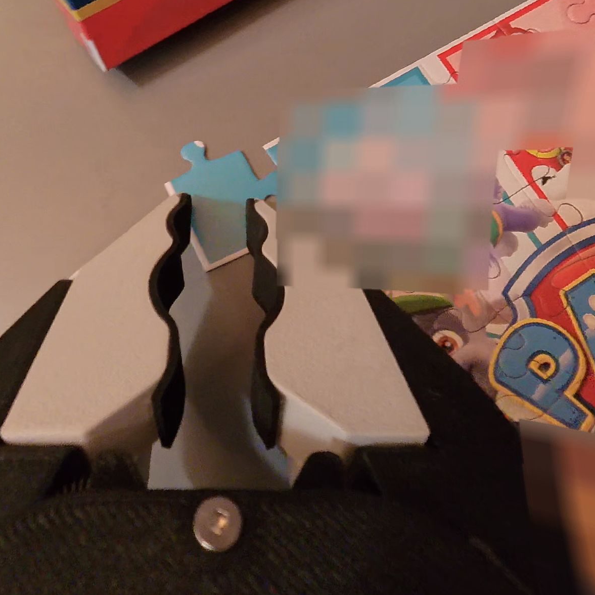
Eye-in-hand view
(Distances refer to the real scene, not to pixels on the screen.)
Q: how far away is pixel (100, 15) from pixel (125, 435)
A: 13.4 cm.
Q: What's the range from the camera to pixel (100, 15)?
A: 11.6 cm.
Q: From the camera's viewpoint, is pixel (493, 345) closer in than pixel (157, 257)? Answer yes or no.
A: No.
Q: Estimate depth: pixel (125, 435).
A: 6.5 cm.
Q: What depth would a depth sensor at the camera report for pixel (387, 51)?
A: 17.0 cm.
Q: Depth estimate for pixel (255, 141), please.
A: 15.5 cm.
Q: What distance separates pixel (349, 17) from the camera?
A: 16.8 cm.
